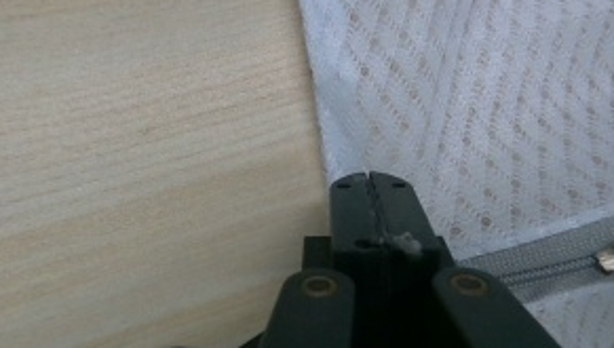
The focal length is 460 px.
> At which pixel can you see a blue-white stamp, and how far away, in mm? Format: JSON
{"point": null, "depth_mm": null}
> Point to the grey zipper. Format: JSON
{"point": [560, 254]}
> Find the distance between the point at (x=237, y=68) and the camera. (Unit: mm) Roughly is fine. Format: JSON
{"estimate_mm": 114}
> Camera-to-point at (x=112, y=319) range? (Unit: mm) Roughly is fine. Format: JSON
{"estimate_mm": 108}
